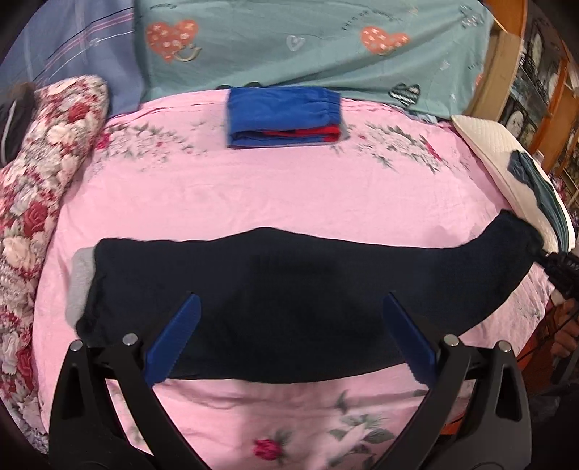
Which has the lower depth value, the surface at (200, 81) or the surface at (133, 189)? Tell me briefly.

The surface at (133, 189) is closest.

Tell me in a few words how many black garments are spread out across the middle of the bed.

One black garment

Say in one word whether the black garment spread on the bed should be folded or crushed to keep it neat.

Folded

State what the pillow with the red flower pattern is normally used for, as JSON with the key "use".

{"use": "resting the head on"}

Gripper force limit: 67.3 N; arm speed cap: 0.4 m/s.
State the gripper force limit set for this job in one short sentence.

The gripper force limit is 67.3 N.

